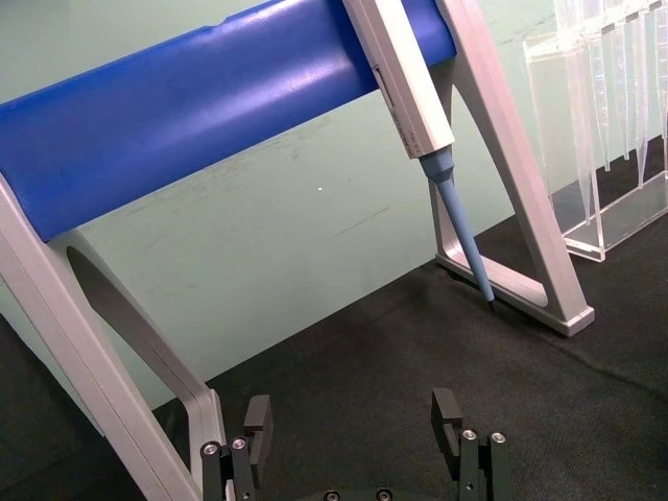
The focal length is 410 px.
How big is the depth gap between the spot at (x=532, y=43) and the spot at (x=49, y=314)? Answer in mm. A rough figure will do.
100mm
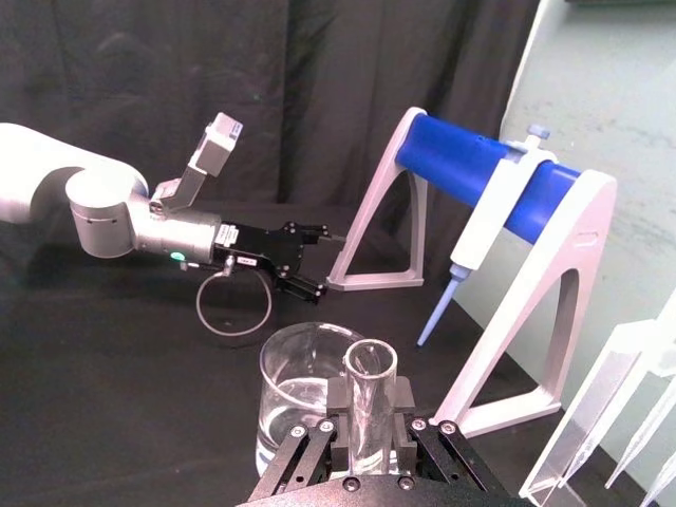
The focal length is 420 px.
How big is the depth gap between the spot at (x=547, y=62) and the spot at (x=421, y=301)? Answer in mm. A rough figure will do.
174mm
